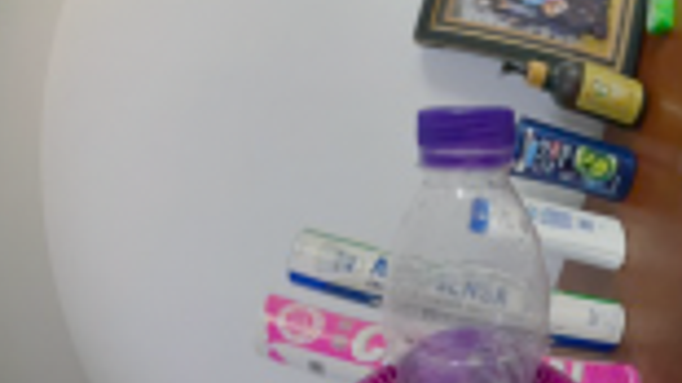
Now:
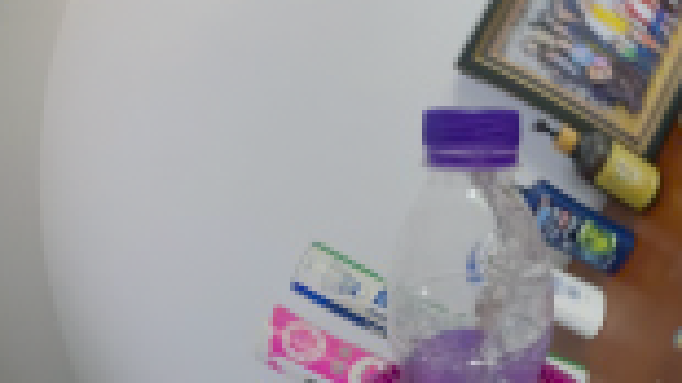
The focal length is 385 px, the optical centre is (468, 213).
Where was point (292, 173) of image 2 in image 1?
[285, 187]
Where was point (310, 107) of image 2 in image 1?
[288, 119]
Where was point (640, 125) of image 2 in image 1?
[610, 46]
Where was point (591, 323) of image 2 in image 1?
[613, 253]
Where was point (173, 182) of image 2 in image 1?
[177, 228]
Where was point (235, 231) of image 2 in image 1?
[244, 259]
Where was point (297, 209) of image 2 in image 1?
[297, 221]
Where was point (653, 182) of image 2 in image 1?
[637, 94]
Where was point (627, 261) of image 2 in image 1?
[633, 182]
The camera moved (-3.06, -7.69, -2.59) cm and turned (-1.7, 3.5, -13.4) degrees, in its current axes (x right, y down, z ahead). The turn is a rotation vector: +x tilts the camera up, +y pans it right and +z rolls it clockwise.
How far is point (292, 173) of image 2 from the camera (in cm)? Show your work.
Same point in image 1: (285, 187)
Lens distortion: too large to triangulate
Depth ≈ 66.7 cm
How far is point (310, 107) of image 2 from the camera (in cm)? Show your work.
Same point in image 1: (288, 119)
Lens distortion: too large to triangulate
Depth ≈ 63.6 cm
